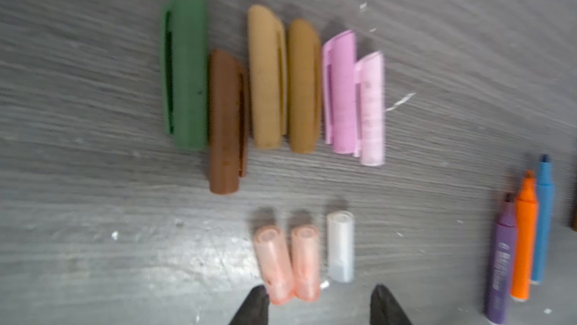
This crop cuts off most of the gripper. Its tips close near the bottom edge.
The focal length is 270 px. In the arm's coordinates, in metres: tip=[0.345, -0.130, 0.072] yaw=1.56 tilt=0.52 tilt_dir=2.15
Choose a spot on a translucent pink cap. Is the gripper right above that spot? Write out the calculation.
Translucent pink cap: at (270, 247)
Spot straight below the gripper: (271, 236)
Error right in the image: about -0.001 m
Error up in the image: about -0.004 m
Image right, in the arm's axes = (cos(yaw), sin(yaw)) = (cos(1.56), sin(1.56)) = (0.011, 1.000)
Image up, in the arm's axes = (-sin(yaw), cos(yaw)) = (-1.000, 0.011)
Move = error right * image right + error up * image up = -0.001 * (0.011, 1.000) + (-0.004) * (-1.000, 0.011) = (0.004, -0.001) m
Goal = tip + move = (0.345, -0.130) + (0.004, -0.001) = (0.349, -0.131) m
Length of the move = sqrt(0.004^2 + (-0.001)^2) = 0.004 m
Lined up (within 0.02 m)? 0.004 < 0.02, so yes
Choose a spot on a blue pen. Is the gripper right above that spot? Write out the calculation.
Blue pen: at (543, 172)
Spot straight below the gripper: (271, 236)
Error right in the image: about 0.248 m
Error up in the image: about 0.001 m
Image right, in the arm's axes = (cos(yaw), sin(yaw)) = (cos(1.56), sin(1.56)) = (0.011, 1.000)
Image up, in the arm's axes = (-sin(yaw), cos(yaw)) = (-1.000, 0.011)
Move = error right * image right + error up * image up = 0.248 * (0.011, 1.000) + 0.001 * (-1.000, 0.011) = (0.002, 0.248) m
Goal = tip + move = (0.345, -0.130) + (0.002, 0.248) = (0.347, 0.118) m
Length of the move = sqrt(0.002^2 + 0.248^2) = 0.248 m
Lined up (within 0.02 m)? 0.248 >= 0.02, so no
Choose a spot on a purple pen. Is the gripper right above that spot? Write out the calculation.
Purple pen: at (502, 262)
Spot straight below the gripper: (271, 236)
Error right in the image: about 0.206 m
Error up in the image: about -0.071 m
Image right, in the arm's axes = (cos(yaw), sin(yaw)) = (cos(1.56), sin(1.56)) = (0.011, 1.000)
Image up, in the arm's axes = (-sin(yaw), cos(yaw)) = (-1.000, 0.011)
Move = error right * image right + error up * image up = 0.206 * (0.011, 1.000) + (-0.071) * (-1.000, 0.011) = (0.073, 0.205) m
Goal = tip + move = (0.345, -0.130) + (0.073, 0.205) = (0.418, 0.075) m
Length of the move = sqrt(0.073^2 + 0.205^2) = 0.218 m
Lined up (within 0.02 m)? 0.218 >= 0.02, so no
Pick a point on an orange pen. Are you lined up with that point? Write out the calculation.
Orange pen: at (527, 197)
Spot straight below the gripper: (271, 236)
Error right in the image: about 0.228 m
Error up in the image: about -0.018 m (as if seen from straight overhead; perspective puts the point's pixel above the landing spot)
Image right, in the arm's axes = (cos(yaw), sin(yaw)) = (cos(1.56), sin(1.56)) = (0.011, 1.000)
Image up, in the arm's axes = (-sin(yaw), cos(yaw)) = (-1.000, 0.011)
Move = error right * image right + error up * image up = 0.228 * (0.011, 1.000) + (-0.018) * (-1.000, 0.011) = (0.021, 0.228) m
Goal = tip + move = (0.345, -0.130) + (0.021, 0.228) = (0.366, 0.098) m
Length of the move = sqrt(0.021^2 + 0.228^2) = 0.229 m
Lined up (within 0.02 m)? 0.229 >= 0.02, so no
